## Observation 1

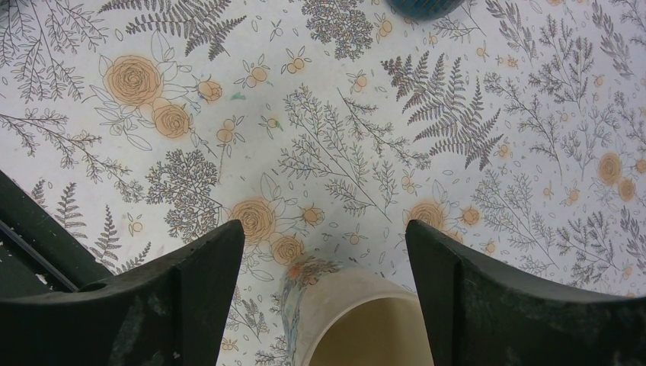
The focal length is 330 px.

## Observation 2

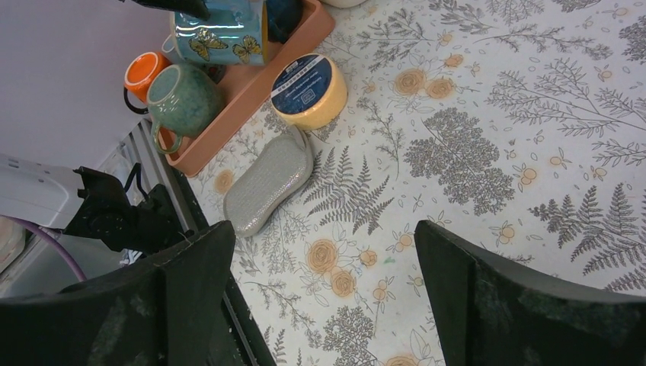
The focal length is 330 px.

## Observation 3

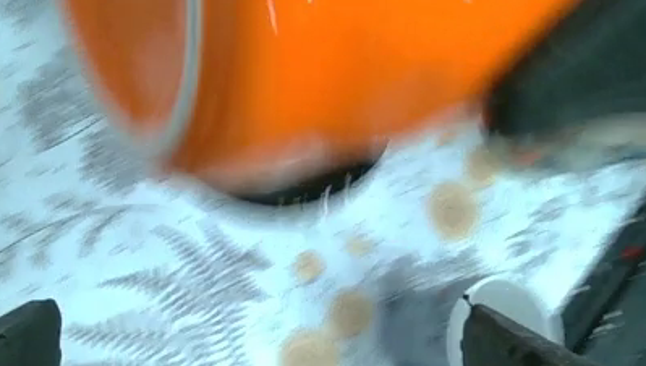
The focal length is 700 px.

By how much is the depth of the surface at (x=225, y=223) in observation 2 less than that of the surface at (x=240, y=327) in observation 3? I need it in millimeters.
251 millimeters

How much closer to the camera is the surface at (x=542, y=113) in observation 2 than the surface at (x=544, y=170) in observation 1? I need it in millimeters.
54 millimeters

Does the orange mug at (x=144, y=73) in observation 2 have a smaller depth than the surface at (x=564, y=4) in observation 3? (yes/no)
no

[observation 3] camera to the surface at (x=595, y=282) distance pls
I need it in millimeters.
roughly 525 millimeters

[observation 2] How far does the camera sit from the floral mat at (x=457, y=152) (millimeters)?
roughly 348 millimeters

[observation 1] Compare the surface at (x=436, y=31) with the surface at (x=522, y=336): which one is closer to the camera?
the surface at (x=522, y=336)

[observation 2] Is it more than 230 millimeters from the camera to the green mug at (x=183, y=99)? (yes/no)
yes

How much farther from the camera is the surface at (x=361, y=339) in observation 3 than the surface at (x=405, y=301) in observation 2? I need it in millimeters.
108 millimeters

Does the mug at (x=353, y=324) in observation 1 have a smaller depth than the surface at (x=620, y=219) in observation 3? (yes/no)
yes

